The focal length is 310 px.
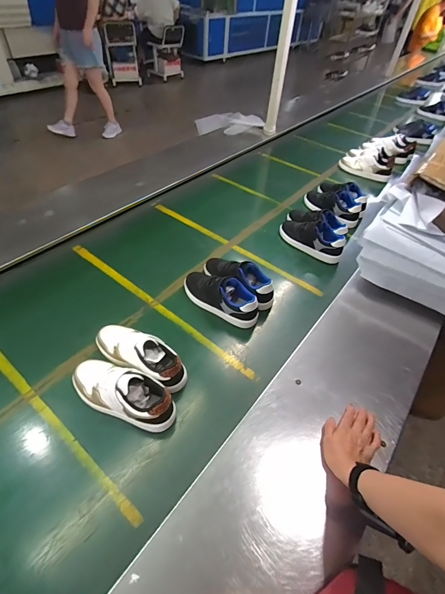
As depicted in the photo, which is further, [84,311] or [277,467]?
[84,311]

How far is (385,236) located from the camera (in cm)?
84.8

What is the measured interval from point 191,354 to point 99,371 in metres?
0.215

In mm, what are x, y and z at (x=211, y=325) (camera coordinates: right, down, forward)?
(-31, 77, 861)

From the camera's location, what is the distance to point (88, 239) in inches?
41.51

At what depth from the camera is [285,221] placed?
1181 mm

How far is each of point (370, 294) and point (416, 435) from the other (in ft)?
2.618

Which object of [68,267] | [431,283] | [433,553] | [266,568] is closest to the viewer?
[433,553]

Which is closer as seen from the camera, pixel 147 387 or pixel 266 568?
pixel 266 568

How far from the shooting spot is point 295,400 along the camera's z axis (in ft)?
2.222

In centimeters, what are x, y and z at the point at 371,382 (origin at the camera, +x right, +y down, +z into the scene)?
(33.8, 19.2, 70.7)

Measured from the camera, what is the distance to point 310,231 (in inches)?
40.38

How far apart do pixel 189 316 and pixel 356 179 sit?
48.64 inches

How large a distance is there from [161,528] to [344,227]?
961 millimetres

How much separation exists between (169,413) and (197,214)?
3.693ft

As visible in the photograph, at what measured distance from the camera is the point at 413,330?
92.2 centimetres

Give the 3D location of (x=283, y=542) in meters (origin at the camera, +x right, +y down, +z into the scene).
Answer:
(0.098, 0.392, 0.499)

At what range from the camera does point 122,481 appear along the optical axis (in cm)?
57.4

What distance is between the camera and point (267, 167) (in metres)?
1.806

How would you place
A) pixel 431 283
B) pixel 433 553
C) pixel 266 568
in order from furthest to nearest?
pixel 431 283, pixel 266 568, pixel 433 553

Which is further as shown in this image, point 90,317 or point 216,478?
point 90,317

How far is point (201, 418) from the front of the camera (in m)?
0.665

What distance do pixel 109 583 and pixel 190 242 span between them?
0.873m
